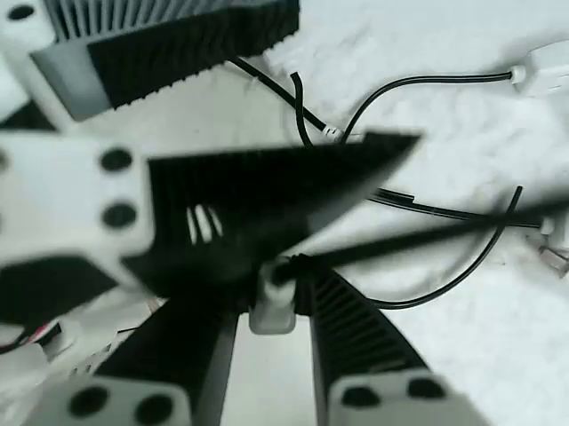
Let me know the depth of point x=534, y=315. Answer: In camera coordinates, point x=534, y=315 has a depth of 9.3 in.
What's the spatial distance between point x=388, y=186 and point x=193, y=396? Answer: Straight-line distance, point x=388, y=186 to point x=193, y=396: 8.1 in.
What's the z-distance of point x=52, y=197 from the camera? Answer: The distance between the lens and point x=52, y=197 is 2.6 in.
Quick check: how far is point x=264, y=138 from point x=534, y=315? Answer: The distance separating point x=264, y=138 and point x=534, y=315 is roughly 7.8 in.
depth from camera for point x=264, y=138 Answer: From the look of it, point x=264, y=138 is 10.7 in from the camera.
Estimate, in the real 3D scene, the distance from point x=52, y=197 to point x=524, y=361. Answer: Point x=524, y=361 lies at a distance from point x=52, y=197 of about 10.1 in.
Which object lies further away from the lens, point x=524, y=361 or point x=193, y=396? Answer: Ranking point x=524, y=361 and point x=193, y=396 by depth, the farther comes out as point x=524, y=361.
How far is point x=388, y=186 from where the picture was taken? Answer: Relative to the camera, point x=388, y=186 sits at a depth of 10.2 in.
